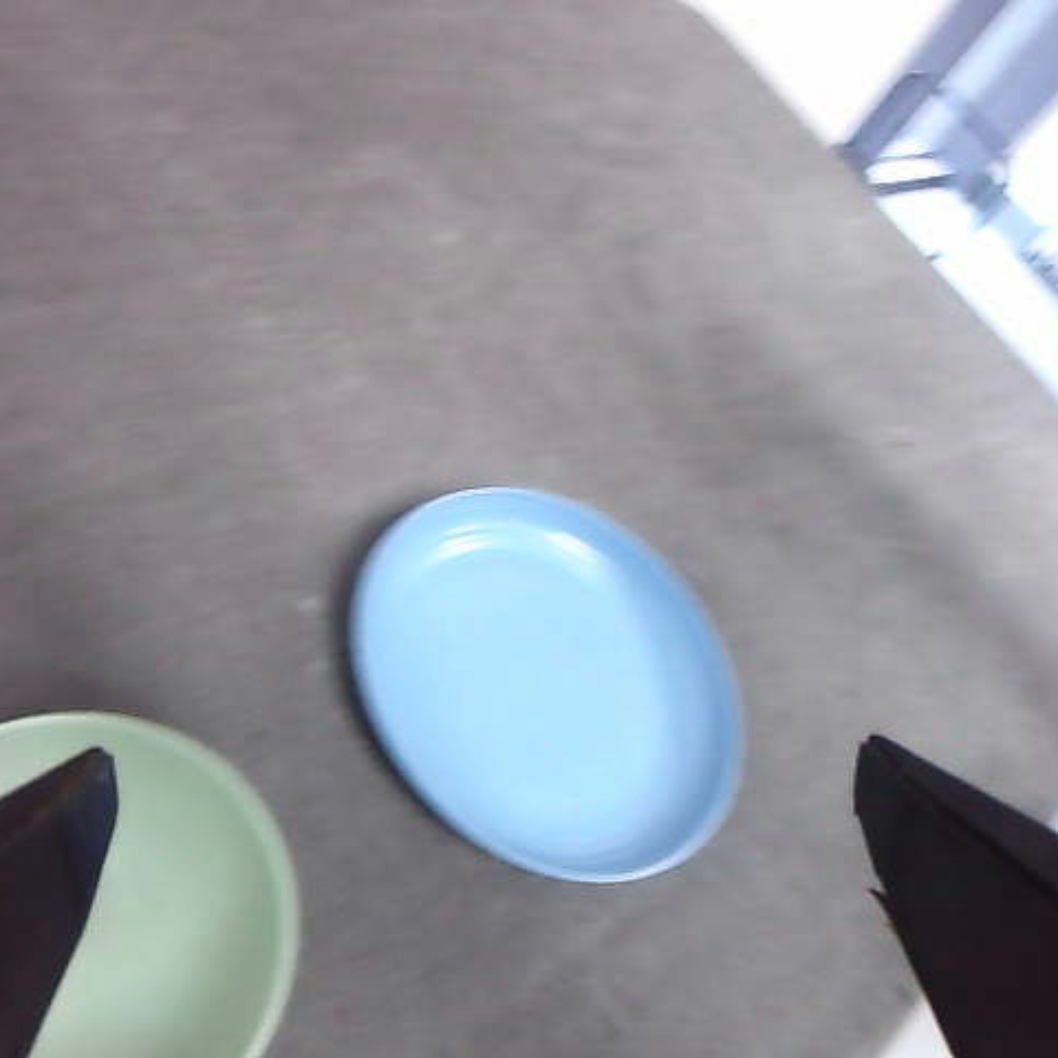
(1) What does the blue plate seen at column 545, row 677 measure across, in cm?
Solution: 20.3cm.
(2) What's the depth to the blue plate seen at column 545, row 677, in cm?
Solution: 49.1cm.
